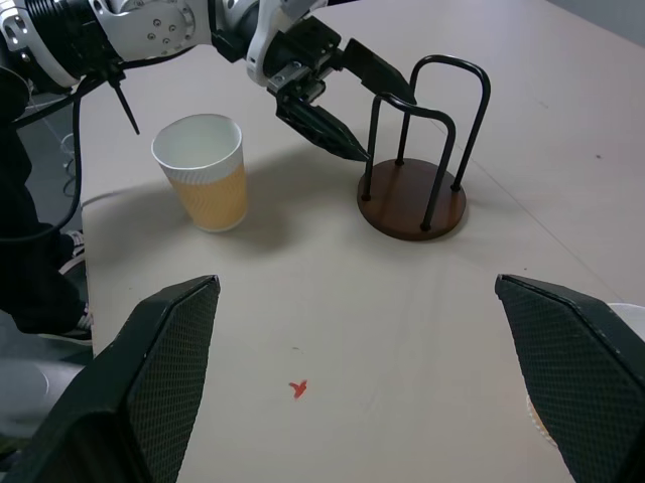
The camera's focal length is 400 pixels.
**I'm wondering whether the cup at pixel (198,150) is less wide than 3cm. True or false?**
false

